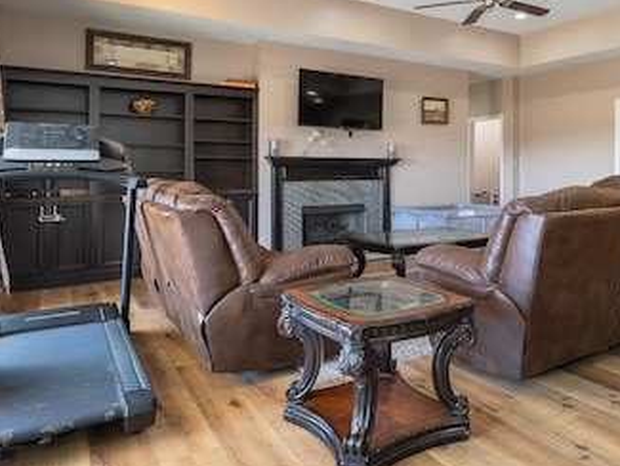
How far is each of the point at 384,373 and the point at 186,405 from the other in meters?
0.95

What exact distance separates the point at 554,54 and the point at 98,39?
17.9 feet

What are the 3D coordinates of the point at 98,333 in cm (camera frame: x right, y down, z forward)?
(-115, 57, 349)

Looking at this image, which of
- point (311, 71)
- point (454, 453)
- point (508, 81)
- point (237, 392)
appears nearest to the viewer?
point (454, 453)

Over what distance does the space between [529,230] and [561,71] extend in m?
6.34

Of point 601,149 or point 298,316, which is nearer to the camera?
point 298,316

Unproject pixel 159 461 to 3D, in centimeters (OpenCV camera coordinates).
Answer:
(-55, 87, 232)

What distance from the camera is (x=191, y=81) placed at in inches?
271

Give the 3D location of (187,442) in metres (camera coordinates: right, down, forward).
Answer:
(-0.48, 0.86, 2.46)

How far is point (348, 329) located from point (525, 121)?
24.6ft

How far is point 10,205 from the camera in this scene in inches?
235

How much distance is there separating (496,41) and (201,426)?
6776 mm

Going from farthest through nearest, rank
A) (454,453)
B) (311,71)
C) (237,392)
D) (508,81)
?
1. (508,81)
2. (311,71)
3. (237,392)
4. (454,453)

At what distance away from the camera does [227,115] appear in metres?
7.10

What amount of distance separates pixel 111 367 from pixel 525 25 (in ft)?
21.7

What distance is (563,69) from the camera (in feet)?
25.4

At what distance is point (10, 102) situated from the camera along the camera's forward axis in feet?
20.5

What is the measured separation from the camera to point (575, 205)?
2543 millimetres

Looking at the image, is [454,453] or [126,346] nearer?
[454,453]

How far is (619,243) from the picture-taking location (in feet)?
9.00

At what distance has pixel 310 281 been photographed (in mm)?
3099

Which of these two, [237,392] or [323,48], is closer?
[237,392]

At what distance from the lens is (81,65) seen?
6537 mm
